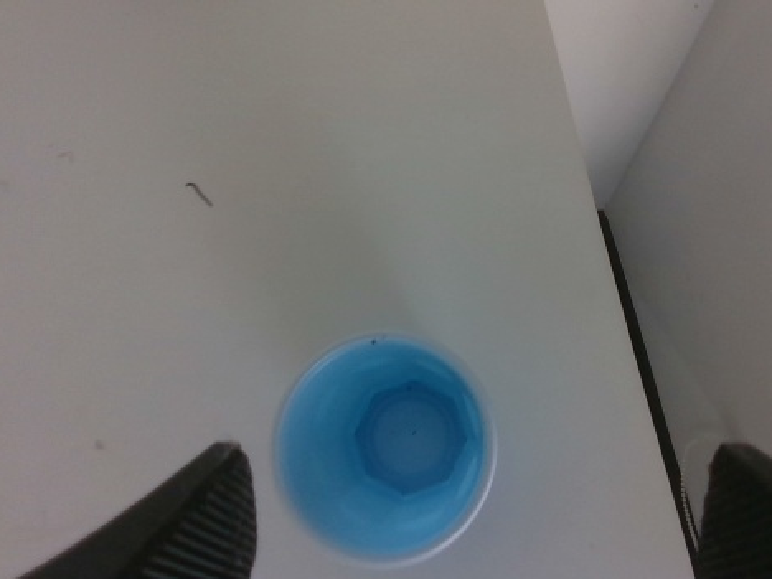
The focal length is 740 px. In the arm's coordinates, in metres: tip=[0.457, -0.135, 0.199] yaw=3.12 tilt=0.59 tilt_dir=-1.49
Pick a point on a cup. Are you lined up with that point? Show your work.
Cup: at (386, 449)
Where the gripper would land: (489, 490)
Gap right in the picture ≈ -0.042 m
Gap up in the picture ≈ 0.016 m
Picture right, in the arm's axes = (cos(yaw), sin(yaw)) = (cos(3.12), sin(3.12)) = (-1.000, 0.022)
Picture up, in the arm's axes = (-sin(yaw), cos(yaw)) = (-0.022, -1.000)
Move = gap right · picture right + gap up · picture up = -0.042 · (-1.000, 0.022) + 0.016 · (-0.022, -1.000) = (0.042, -0.017) m
New position = tip + move = (0.457, -0.135) + (0.042, -0.017) = (0.499, -0.152) m
Length of the move = √(0.042² + (-0.017)²) = 0.045 m
Lined up (within 0.02 m)? 0.045 ≥ 0.02, so no
